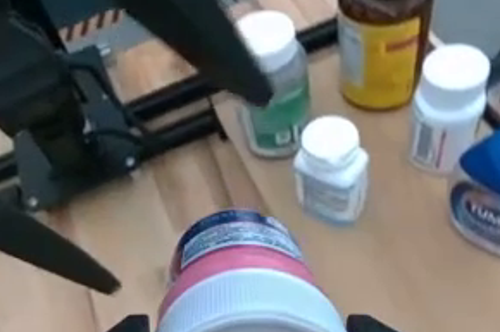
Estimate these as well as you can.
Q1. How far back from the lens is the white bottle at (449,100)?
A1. Roughly 16 inches.

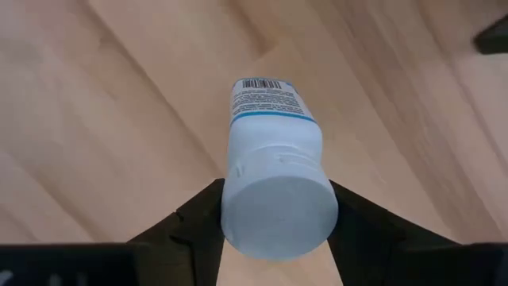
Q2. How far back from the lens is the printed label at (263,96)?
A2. Roughly 5 inches.

